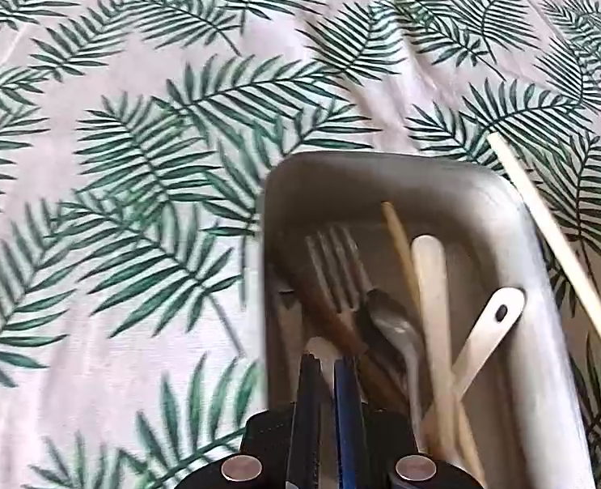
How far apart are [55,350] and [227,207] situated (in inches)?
4.42

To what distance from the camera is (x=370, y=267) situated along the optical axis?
0.770 feet

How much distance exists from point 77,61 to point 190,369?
0.756ft

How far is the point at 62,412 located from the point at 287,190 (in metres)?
0.138

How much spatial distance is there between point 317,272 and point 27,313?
0.140 m

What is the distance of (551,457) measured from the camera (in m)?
0.172

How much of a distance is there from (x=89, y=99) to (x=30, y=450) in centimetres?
21.0

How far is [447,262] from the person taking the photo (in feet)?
0.813

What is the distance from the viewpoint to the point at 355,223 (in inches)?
9.25

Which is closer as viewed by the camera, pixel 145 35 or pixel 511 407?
pixel 511 407

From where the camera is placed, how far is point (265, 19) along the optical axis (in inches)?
13.69

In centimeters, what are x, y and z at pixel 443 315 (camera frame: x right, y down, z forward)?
(6.2, 3.1, 20.8)

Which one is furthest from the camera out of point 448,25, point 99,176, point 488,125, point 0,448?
point 448,25

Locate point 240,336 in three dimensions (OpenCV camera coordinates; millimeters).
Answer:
(-27, 41, 219)

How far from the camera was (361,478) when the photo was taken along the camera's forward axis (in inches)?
3.17

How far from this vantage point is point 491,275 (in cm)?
23.9

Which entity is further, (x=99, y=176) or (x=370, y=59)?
(x=370, y=59)

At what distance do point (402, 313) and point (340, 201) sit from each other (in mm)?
59

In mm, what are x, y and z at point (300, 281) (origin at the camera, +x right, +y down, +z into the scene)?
(0, 16, 221)

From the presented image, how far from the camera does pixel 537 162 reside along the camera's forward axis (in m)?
0.304

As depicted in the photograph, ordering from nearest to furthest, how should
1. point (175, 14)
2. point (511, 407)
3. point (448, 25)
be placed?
1. point (511, 407)
2. point (175, 14)
3. point (448, 25)

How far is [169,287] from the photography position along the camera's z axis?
22.8 cm

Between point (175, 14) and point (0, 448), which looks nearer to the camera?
point (0, 448)
